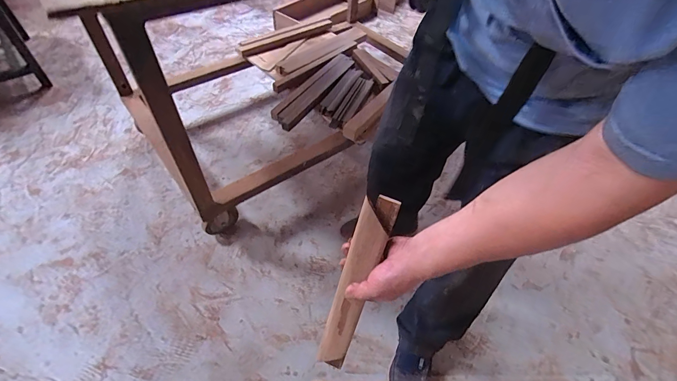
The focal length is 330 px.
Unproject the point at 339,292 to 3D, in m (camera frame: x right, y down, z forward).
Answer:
(0.001, 0.155, 0.505)

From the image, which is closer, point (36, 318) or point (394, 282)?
point (394, 282)

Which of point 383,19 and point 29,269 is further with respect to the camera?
point 383,19

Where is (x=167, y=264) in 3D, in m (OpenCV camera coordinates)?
(-0.521, 0.225, 1.011)

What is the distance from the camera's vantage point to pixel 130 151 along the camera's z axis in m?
1.30

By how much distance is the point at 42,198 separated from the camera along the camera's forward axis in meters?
1.13

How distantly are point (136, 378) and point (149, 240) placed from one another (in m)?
0.40

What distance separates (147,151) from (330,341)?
44.12 inches

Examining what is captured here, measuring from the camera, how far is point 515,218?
1.068ft

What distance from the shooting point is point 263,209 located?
116.5 cm

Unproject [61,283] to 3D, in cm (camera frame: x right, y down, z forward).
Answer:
(-79.0, 26.6, 94.7)

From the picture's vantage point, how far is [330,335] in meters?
0.54

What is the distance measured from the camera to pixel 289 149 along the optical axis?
1366 mm

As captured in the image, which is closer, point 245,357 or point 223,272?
point 245,357

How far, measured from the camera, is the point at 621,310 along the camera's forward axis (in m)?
0.98

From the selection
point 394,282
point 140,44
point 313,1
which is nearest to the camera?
point 394,282

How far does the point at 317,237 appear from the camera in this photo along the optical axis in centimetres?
110.0

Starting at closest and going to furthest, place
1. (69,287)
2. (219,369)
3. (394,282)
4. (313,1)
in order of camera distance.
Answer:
1. (394,282)
2. (219,369)
3. (69,287)
4. (313,1)

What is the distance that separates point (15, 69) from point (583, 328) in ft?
7.83

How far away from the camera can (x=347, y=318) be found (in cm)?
52.2

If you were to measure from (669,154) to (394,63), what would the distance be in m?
1.68

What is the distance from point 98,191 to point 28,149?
1.222 ft

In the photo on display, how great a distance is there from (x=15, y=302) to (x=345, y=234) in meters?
0.93
